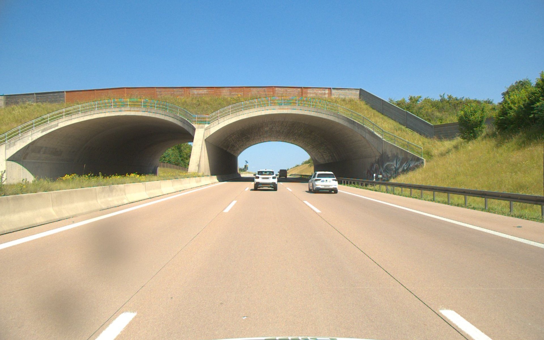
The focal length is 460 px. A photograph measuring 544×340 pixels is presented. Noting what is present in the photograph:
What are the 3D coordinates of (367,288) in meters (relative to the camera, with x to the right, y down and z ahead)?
(1.20, 1.53, 6.07)

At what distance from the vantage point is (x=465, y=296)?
5.70 metres

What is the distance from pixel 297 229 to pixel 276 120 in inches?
2195

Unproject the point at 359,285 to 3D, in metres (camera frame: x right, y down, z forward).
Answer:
(1.12, 1.53, 6.20)

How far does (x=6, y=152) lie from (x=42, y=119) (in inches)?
316

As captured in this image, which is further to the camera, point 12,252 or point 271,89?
point 271,89

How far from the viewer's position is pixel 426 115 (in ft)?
188

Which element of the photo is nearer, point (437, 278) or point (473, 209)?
point (437, 278)

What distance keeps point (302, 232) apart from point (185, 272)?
497 centimetres

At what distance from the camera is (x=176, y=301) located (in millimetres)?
5358

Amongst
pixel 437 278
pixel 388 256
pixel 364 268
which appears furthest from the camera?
pixel 388 256

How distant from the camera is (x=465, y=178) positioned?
3206 centimetres

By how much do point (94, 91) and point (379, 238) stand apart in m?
59.0

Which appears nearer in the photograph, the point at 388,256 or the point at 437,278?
the point at 437,278

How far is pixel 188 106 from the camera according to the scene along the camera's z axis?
6014 centimetres

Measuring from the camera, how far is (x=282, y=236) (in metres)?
10.8

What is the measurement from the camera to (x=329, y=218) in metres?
14.8

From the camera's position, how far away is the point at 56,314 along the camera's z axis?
4840 millimetres

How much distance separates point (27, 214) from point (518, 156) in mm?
26911

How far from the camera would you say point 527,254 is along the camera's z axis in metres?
8.71

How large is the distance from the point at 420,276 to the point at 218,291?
304 cm

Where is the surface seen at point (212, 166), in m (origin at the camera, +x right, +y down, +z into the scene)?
(-8.50, -0.13, 60.63)

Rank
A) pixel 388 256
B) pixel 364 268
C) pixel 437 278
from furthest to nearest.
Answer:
pixel 388 256, pixel 364 268, pixel 437 278
